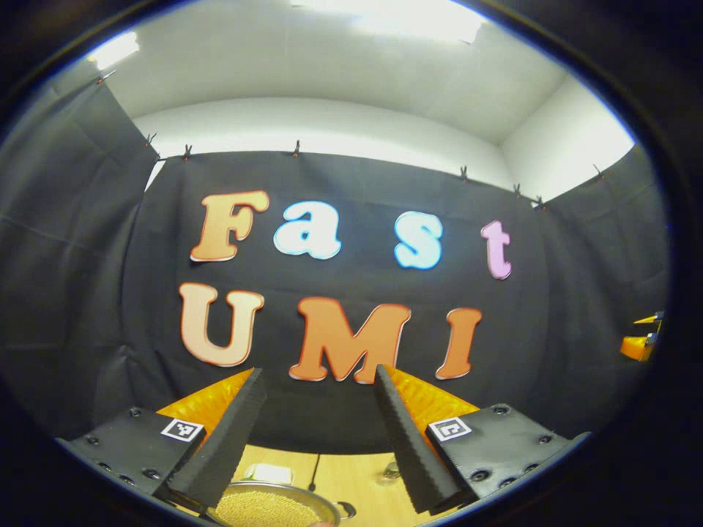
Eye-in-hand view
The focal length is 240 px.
depth of point (310, 290)
Tell me briefly.
=> Approximately 27.5 inches.
depth from camera for point (173, 231)
Tell me briefly.
=> Maybe 28.0 inches.
the depth at point (469, 315)? Tell me briefly.
=> 26.6 inches.
